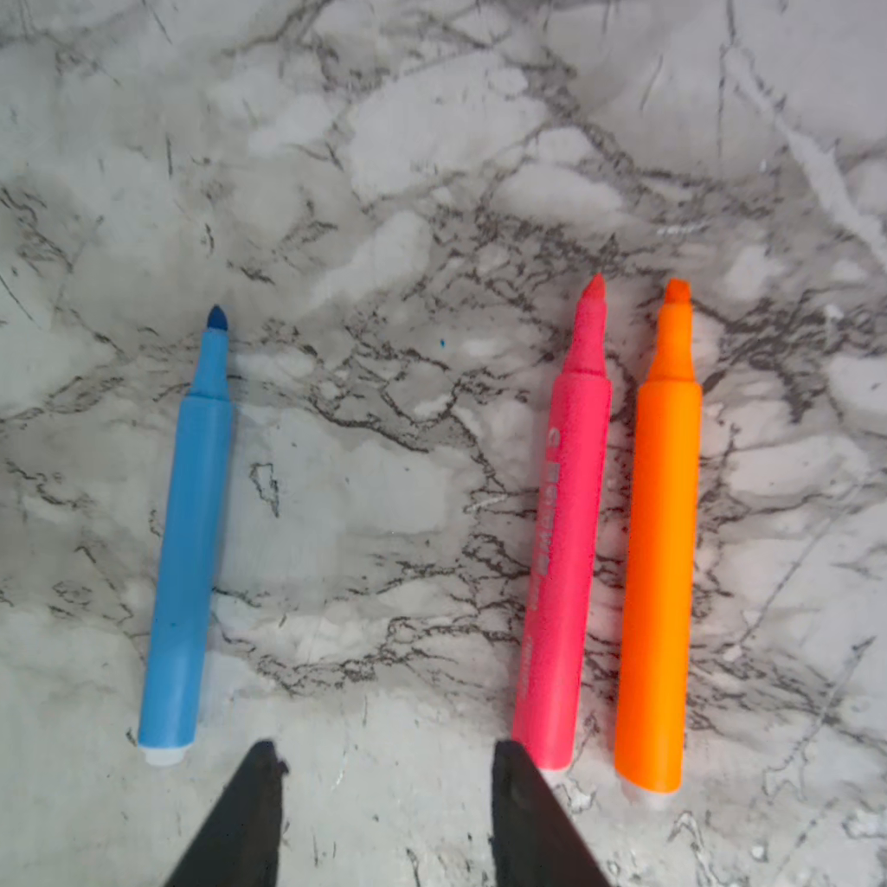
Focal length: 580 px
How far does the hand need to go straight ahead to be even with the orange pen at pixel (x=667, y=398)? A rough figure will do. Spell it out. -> Seven centimetres.
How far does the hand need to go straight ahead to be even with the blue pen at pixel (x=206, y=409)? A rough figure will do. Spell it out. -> Nine centimetres.
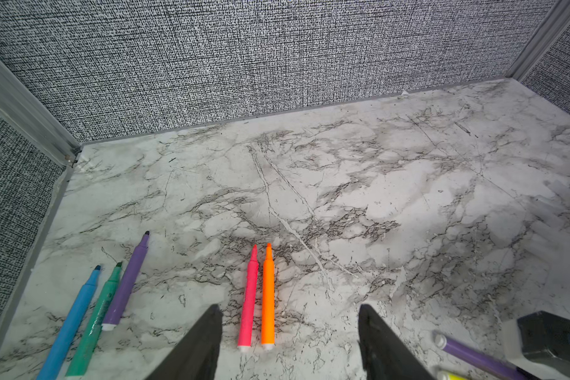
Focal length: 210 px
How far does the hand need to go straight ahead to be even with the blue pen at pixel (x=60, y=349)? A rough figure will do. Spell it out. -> Eight centimetres.
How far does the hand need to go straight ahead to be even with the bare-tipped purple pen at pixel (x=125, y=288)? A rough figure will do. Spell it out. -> Thirteen centimetres.
